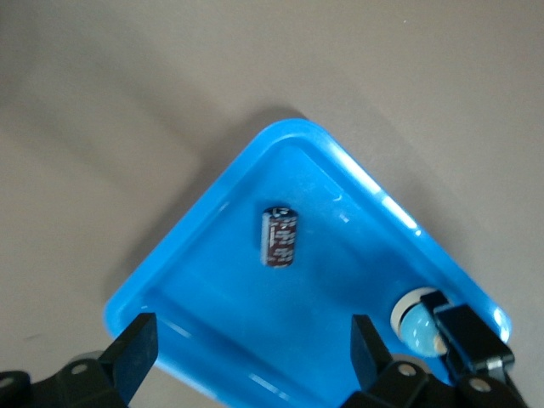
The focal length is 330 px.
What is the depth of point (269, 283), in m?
0.320
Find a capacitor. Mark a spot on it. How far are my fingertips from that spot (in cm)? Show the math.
Where the fingertips would meet: at (254, 332), depth ≈ 16.4 cm
Capacitor: at (279, 236), depth ≈ 27.1 cm
Forward = object depth − fingertip depth = 27.1 − 16.4 = 10.7 cm
Right of the fingertips ≈ 1.4 cm
Down from the fingertips ≈ -3.8 cm
Total distance = √(forward² + right² + down²) = √(10.7² + 1.4² + (-3.8)²) = 11.4 cm
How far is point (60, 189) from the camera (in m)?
0.278
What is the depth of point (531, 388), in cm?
40.5
